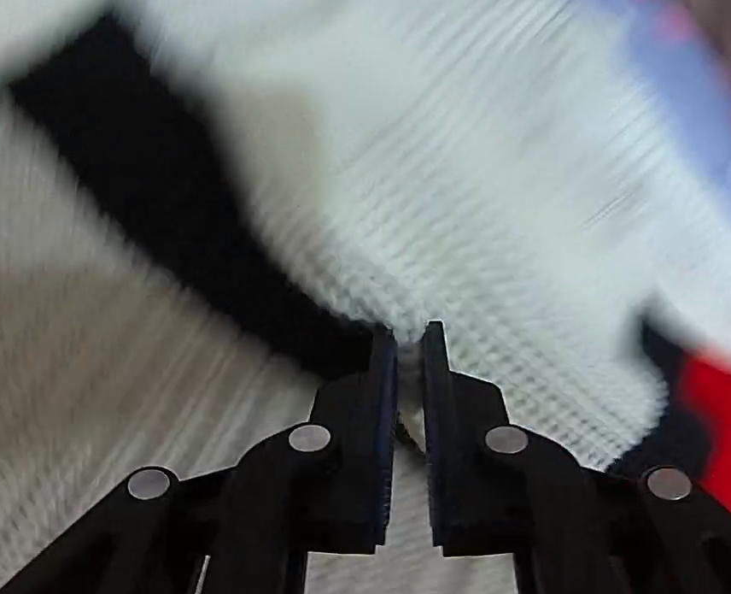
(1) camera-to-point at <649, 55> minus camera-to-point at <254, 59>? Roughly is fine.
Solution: 12cm.
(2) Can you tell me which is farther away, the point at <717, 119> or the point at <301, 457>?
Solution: The point at <717, 119>.
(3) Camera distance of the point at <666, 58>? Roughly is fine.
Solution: 27cm.
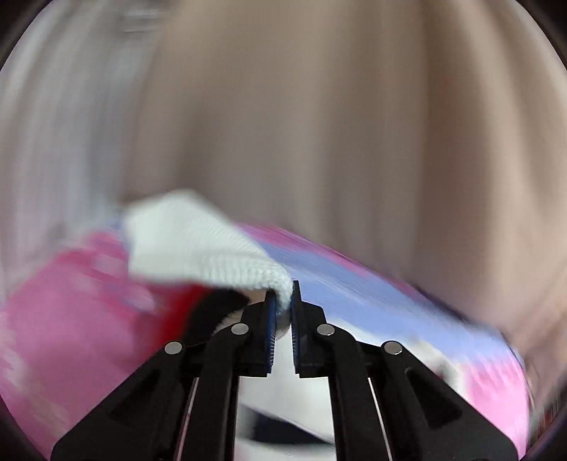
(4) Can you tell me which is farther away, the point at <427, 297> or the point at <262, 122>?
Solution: The point at <427, 297>.
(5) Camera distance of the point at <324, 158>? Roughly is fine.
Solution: 42cm.
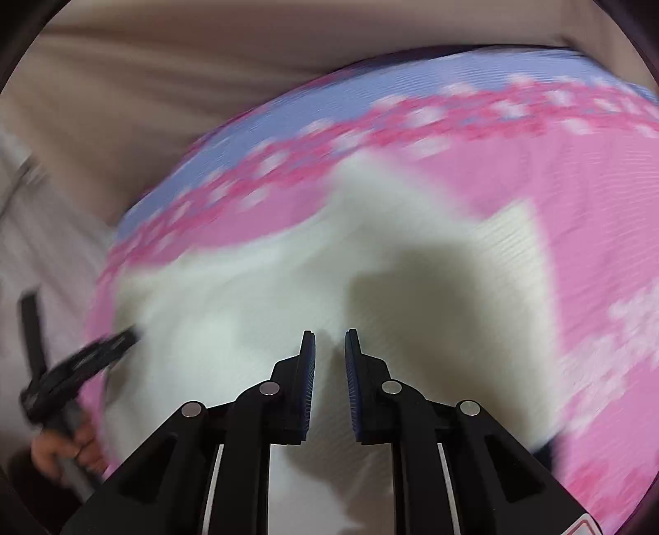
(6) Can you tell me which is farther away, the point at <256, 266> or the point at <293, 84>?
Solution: The point at <293, 84>.
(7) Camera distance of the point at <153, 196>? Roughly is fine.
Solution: 56cm.
